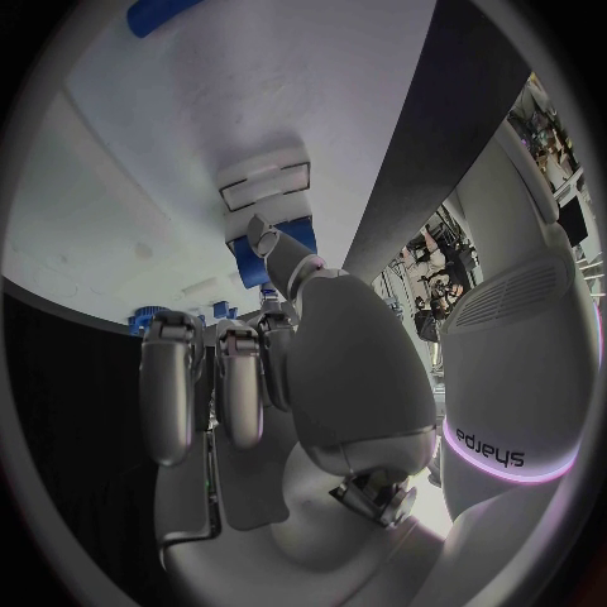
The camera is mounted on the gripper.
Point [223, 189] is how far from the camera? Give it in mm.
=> 85 mm.
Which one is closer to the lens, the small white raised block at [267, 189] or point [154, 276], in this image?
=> The small white raised block at [267, 189].
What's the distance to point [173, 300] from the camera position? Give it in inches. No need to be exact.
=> 8 in.
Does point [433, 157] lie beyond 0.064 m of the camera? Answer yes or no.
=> Yes.
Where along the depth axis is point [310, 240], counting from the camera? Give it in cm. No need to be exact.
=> 12 cm.
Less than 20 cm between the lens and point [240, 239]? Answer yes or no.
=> Yes.
